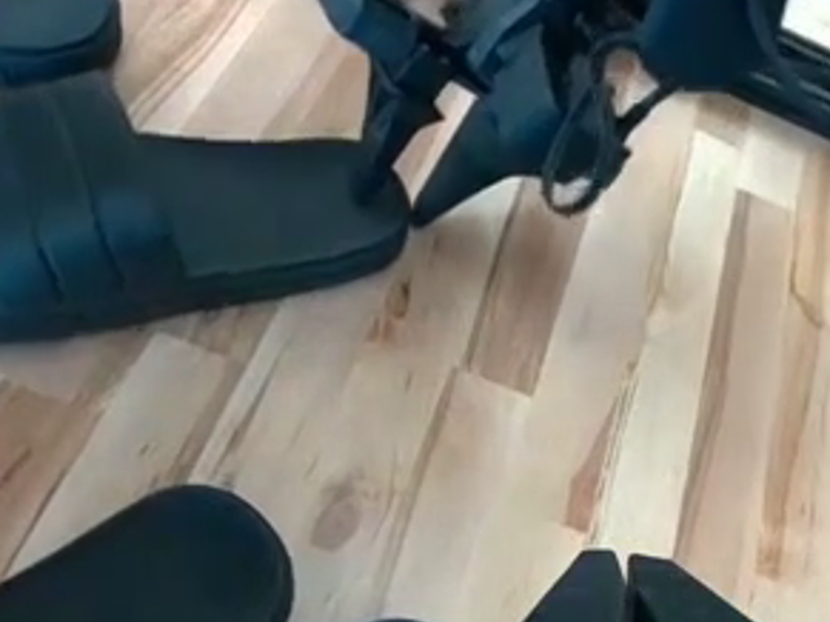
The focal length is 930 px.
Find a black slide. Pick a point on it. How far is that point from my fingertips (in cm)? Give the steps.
Where the fingertips would meet: pixel (639, 600), depth ≈ 11.0 cm
Black slide: pixel (49, 226), depth ≈ 37.8 cm
Ahead = object depth − fingertip depth = 37.8 − 11.0 = 26.8 cm
Right of the fingertips ≈ -21.8 cm
Down from the fingertips ≈ -10.6 cm
Straight-line distance = √(ahead² + right² + down²) = √(26.8² + (-21.8)² + (-10.6)²) = 36.1 cm
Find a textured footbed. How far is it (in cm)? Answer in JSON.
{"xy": [278, 235], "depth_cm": 44.5}
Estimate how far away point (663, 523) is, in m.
0.466
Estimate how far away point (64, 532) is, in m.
0.371
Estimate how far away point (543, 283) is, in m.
0.517
